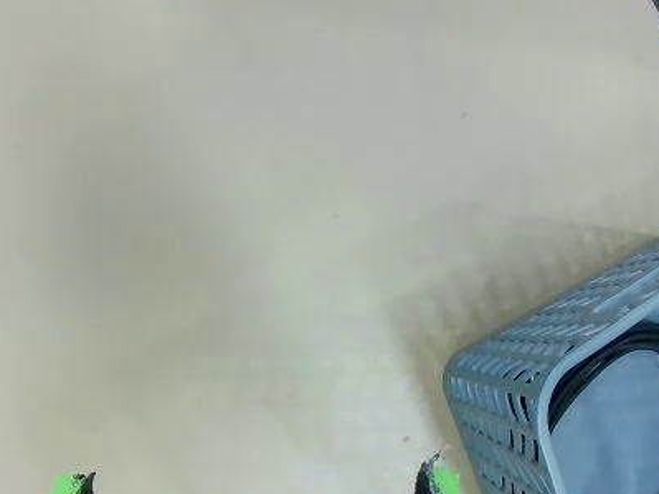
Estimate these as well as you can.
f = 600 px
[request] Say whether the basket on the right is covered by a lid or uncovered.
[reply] uncovered
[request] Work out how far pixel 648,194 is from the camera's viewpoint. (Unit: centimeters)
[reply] 36.7 centimeters
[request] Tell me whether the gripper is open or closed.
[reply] open
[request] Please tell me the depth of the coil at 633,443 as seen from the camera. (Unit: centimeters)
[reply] 34.6 centimeters
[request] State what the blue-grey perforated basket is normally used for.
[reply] storing or carrying items
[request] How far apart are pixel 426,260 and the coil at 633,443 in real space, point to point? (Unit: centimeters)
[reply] 19.0 centimeters
